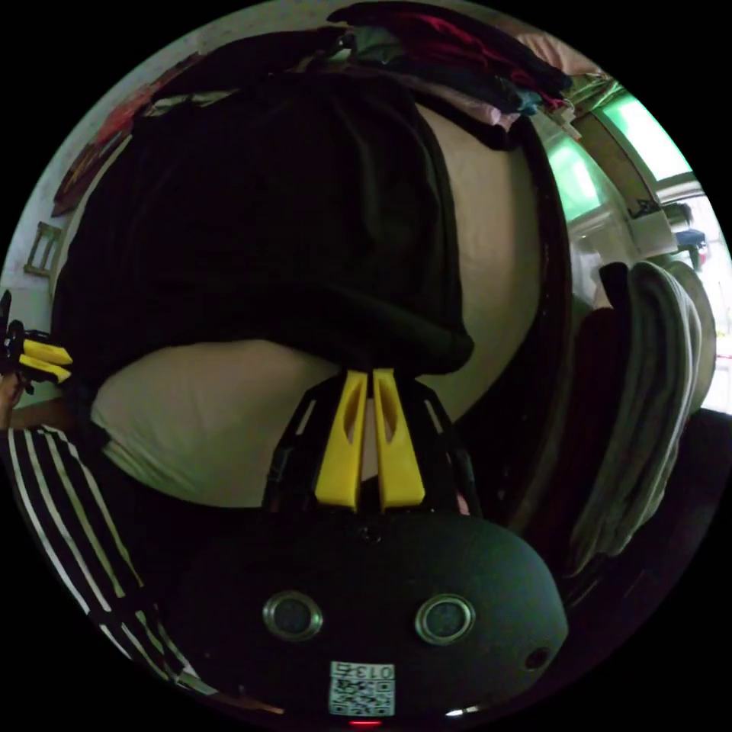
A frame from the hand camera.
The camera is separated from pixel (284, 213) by 4.2 inches.
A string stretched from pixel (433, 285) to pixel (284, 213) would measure 4.1 inches.
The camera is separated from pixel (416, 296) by 4.9 inches.
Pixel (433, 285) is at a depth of 4.9 inches.
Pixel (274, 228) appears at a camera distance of 4.2 inches.
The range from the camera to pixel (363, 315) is 4.6 inches.
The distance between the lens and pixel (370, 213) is 4.4 inches.
